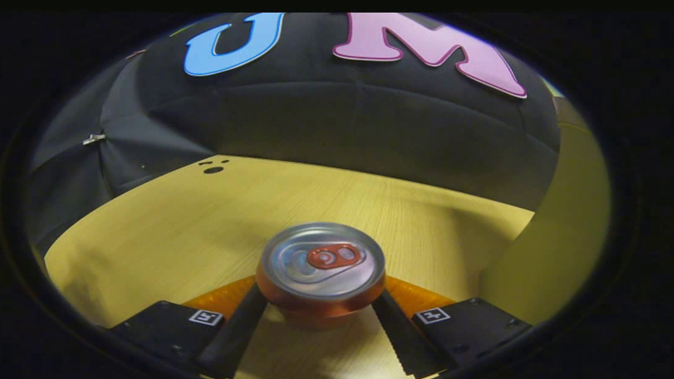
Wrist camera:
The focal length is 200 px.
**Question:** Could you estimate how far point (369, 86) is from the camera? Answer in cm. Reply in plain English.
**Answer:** I'd estimate 32.9 centimeters.

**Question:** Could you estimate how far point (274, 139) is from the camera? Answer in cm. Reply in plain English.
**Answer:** 48.3 centimeters.

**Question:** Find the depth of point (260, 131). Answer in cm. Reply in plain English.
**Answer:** The depth is 46.5 centimeters.

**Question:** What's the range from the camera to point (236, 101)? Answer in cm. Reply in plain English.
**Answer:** It's 39.1 centimeters away.

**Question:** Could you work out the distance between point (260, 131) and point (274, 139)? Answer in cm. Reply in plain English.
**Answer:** 4.9 centimeters or so.

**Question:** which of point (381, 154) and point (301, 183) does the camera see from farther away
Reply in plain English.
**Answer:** Point (381, 154) is the farther one.

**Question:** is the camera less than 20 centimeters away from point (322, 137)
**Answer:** no

